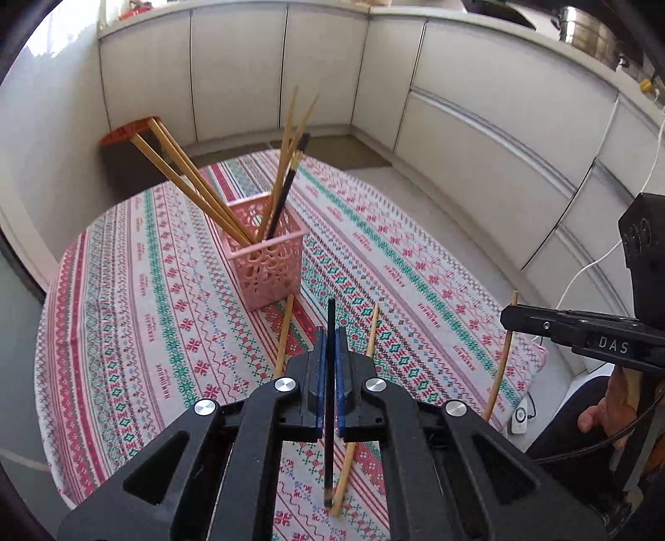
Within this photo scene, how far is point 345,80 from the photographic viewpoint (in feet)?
3.35

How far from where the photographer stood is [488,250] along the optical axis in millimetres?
788

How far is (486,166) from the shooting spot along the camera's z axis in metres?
0.67

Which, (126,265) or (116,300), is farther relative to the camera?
(126,265)

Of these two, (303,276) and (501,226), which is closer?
(303,276)

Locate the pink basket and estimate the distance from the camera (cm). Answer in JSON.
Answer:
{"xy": [270, 266], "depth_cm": 23.6}

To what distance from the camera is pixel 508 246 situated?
690 mm

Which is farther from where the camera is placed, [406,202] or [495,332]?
[406,202]

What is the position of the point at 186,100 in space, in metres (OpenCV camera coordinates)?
(-0.619, -0.725, 0.770)

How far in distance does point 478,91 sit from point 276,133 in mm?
942

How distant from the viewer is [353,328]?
11.25 inches

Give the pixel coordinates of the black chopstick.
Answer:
(330, 328)

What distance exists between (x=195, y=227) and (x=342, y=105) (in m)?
1.15

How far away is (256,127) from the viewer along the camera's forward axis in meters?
1.05

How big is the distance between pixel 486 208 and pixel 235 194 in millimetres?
758

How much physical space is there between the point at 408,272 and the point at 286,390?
30.9cm

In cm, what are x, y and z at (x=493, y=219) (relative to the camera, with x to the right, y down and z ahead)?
(53.2, -17.3, 71.3)

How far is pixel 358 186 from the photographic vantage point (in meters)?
0.48

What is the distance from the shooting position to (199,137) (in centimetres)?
94.3
